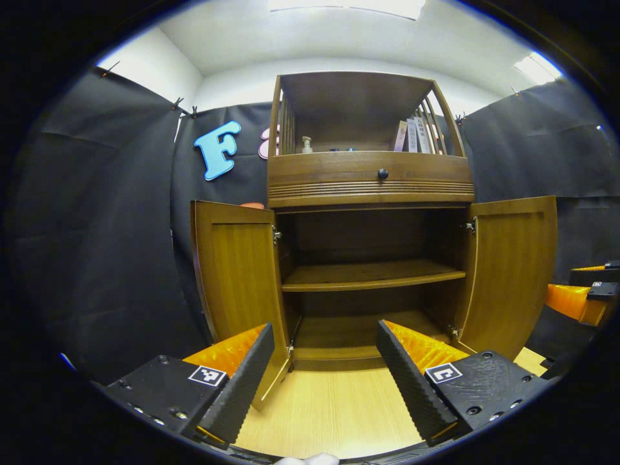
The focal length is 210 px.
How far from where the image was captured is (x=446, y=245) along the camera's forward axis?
0.57m

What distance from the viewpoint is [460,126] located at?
0.93 meters

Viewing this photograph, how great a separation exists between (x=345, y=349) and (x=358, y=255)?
408 millimetres

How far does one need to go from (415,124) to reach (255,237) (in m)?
0.72

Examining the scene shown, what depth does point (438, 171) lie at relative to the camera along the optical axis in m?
0.43

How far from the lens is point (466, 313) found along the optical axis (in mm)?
409

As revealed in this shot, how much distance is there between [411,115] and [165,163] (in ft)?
3.76

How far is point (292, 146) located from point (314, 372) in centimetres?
90.2

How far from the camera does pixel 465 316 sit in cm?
41.1

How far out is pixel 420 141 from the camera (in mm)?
608

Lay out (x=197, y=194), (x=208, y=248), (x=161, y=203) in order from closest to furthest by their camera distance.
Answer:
(x=208, y=248) < (x=161, y=203) < (x=197, y=194)

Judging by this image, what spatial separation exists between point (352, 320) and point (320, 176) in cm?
65.3

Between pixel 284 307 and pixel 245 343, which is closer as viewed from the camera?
pixel 245 343

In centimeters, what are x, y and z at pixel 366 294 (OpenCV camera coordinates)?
(24.1, 30.7, 83.3)

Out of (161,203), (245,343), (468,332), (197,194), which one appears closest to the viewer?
(245,343)

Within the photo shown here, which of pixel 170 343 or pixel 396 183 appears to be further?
pixel 170 343

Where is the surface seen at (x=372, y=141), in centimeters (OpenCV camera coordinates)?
(26.5, -45.9, 79.8)

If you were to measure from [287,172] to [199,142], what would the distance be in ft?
2.44

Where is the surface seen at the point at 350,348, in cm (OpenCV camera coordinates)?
(12.1, 42.4, 55.9)

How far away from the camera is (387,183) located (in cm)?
44.5

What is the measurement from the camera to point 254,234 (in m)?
0.39

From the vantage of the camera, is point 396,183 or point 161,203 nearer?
point 396,183

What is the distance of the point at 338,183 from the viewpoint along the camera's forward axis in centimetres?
45.9
